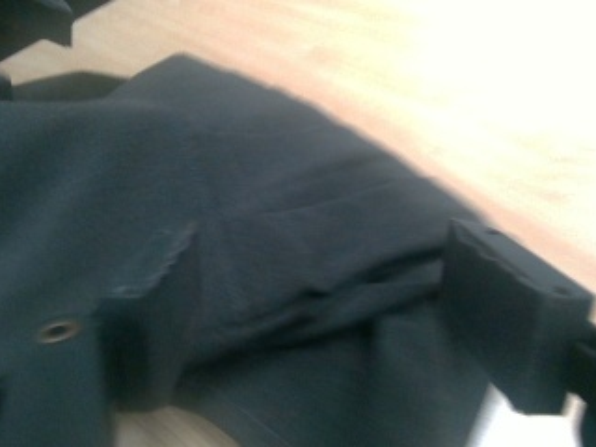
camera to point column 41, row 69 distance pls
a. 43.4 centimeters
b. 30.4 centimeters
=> a
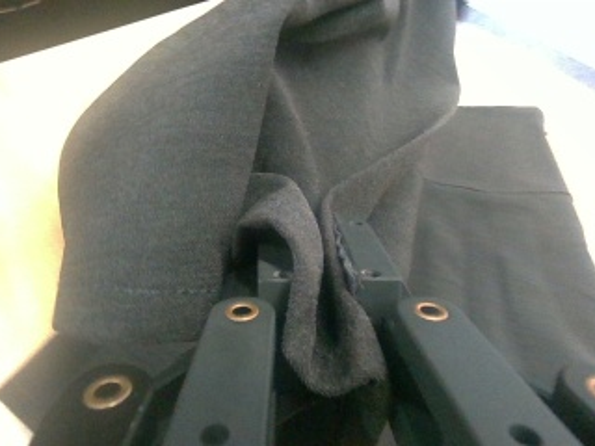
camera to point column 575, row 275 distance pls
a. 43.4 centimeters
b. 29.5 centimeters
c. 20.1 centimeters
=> b
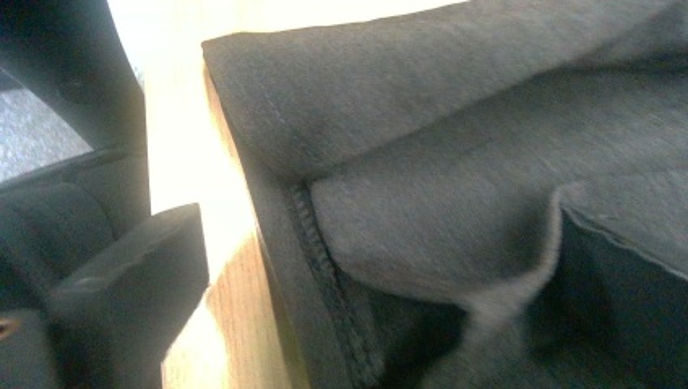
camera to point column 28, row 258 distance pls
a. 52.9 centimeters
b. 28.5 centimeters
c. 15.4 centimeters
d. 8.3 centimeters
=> c
